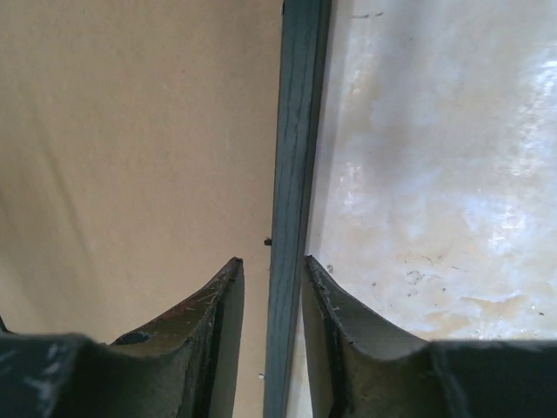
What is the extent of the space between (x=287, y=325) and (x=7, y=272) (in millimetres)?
282

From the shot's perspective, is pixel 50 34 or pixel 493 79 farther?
pixel 50 34

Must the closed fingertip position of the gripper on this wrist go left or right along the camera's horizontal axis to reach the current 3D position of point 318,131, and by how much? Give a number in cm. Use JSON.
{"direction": "right", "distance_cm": 2.2}

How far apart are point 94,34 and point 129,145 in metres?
0.061

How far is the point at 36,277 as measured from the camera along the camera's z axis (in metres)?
0.334

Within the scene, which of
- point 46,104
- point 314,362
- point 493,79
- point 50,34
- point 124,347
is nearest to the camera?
point 124,347

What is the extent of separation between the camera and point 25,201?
0.288 m

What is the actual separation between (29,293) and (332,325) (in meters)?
0.374

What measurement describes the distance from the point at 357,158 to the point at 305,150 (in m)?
0.025

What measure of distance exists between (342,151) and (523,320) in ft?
0.403

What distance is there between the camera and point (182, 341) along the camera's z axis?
0.230 feet

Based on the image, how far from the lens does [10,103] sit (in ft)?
0.805

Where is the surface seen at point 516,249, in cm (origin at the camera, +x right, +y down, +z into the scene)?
(10.8, 1.8, 16.9)

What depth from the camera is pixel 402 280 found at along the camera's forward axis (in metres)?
0.200

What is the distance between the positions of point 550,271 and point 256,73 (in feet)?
0.532

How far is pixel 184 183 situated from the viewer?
223mm

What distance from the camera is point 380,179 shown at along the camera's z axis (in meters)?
0.178

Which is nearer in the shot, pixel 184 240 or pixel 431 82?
pixel 431 82

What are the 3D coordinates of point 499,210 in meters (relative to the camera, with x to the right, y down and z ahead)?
(0.098, 0.001, 0.164)

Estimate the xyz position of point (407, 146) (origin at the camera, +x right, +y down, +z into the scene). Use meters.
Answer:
(0.057, -0.028, 0.166)

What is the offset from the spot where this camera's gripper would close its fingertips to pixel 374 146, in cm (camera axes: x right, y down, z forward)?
(4.6, -5.0, 2.3)

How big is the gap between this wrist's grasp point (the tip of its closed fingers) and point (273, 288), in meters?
0.083

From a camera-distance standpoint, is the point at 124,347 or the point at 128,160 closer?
the point at 124,347

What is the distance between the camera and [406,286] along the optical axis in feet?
0.659

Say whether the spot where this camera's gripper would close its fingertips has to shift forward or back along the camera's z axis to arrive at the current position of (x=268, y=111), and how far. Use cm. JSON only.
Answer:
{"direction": "forward", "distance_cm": 3.4}

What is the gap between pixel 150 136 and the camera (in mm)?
216

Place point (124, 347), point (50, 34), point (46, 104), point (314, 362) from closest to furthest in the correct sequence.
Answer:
point (124, 347) < point (314, 362) < point (50, 34) < point (46, 104)
